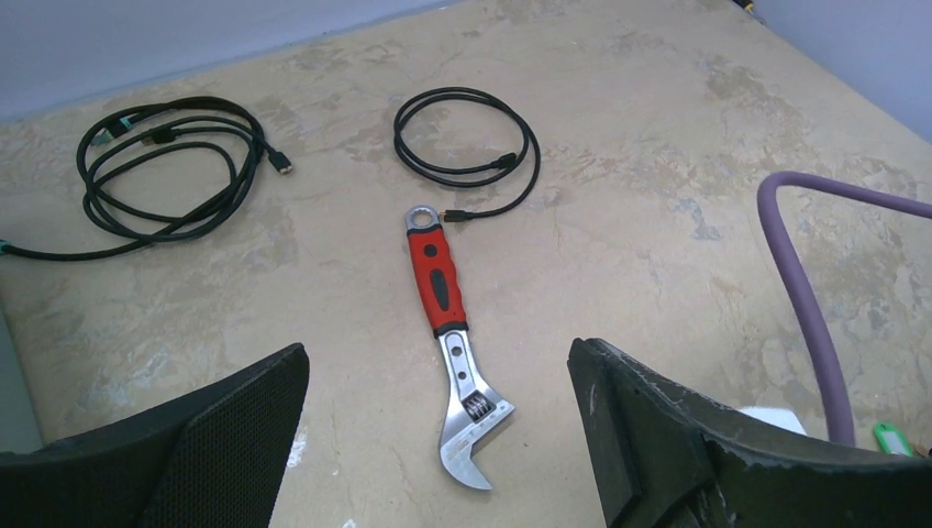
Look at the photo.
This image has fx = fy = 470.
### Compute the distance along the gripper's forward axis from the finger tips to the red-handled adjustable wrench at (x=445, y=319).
149 millimetres

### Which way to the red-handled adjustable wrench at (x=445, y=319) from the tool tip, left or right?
left

